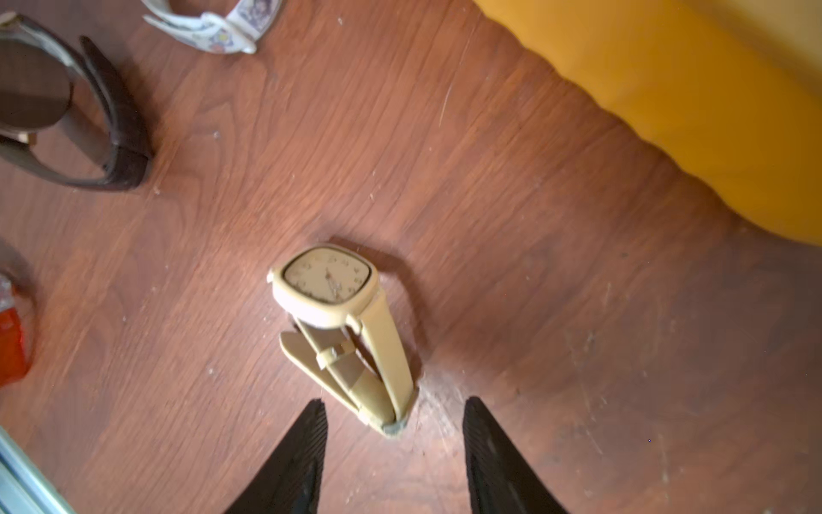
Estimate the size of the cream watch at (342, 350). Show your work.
Real size: about 6.9 cm
Edges: (309, 248), (367, 423)
Size in pixels = sqrt((367 - 309)^2 + (423 - 248)^2) = 184 px
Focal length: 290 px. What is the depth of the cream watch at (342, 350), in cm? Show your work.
Depth = focal length * real size / size in pixels = 290 * 6.9 / 184 = 10.9 cm
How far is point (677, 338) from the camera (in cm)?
10.0
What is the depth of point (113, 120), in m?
0.120
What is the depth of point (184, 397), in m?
0.146
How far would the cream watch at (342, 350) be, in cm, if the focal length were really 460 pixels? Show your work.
Depth = focal length * real size / size in pixels = 460 * 6.9 / 184 = 17.2 cm
